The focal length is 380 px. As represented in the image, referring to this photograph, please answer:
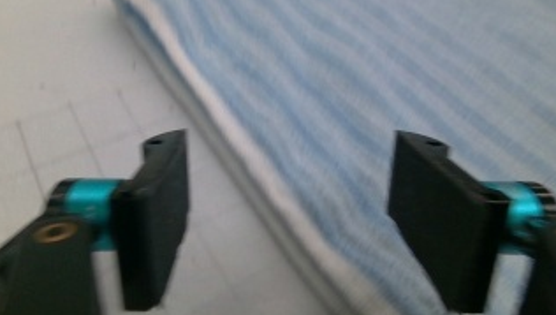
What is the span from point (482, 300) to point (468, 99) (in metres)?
0.140

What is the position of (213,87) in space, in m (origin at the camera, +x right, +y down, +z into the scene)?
(-0.029, -0.032, 0.170)

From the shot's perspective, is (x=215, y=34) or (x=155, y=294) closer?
(x=155, y=294)

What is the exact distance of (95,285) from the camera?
2.12 inches

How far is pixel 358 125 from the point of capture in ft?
0.558

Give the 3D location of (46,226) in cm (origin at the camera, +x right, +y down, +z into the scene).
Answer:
(-4.0, 1.2, 6.4)

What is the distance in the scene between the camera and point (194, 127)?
0.507 ft

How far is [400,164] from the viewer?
10.2cm

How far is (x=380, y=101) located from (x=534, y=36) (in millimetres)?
131

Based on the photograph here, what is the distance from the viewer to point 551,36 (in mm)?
242

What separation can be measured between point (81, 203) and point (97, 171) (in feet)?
0.217

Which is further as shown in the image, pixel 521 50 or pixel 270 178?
pixel 521 50

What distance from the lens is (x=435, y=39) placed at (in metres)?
0.220

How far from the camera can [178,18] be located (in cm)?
19.2

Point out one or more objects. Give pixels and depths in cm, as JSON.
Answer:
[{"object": "folded towel", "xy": [373, 97], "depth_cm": 18.3}]

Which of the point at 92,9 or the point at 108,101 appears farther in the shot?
the point at 92,9

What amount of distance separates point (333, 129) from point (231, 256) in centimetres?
7.2

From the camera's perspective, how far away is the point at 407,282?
122mm
